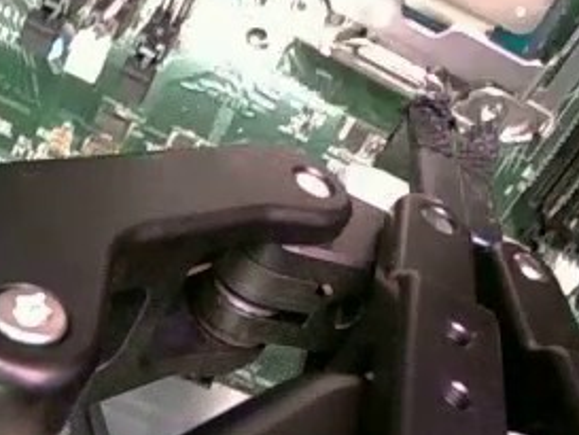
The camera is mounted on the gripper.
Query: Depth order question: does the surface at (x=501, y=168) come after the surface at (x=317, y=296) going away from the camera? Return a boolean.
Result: true
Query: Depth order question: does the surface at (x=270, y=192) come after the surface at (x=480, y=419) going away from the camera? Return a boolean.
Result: true
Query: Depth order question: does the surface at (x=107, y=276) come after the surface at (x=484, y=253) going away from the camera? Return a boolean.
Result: false
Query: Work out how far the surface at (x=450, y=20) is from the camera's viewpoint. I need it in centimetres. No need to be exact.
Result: I'd estimate 17 centimetres.
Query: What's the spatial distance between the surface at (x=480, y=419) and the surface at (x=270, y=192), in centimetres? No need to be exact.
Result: My estimate is 4 centimetres.
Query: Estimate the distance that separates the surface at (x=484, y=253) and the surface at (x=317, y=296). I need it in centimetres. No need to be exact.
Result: Approximately 3 centimetres.
